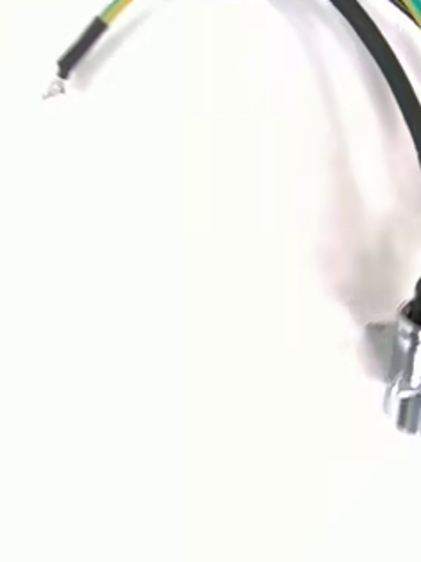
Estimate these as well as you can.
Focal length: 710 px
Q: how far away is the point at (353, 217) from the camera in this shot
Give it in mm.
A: 198
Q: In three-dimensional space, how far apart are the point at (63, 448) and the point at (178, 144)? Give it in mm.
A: 98
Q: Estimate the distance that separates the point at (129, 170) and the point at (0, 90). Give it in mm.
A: 46
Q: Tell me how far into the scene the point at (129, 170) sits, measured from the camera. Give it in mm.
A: 211
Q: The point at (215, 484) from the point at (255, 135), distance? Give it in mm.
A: 103
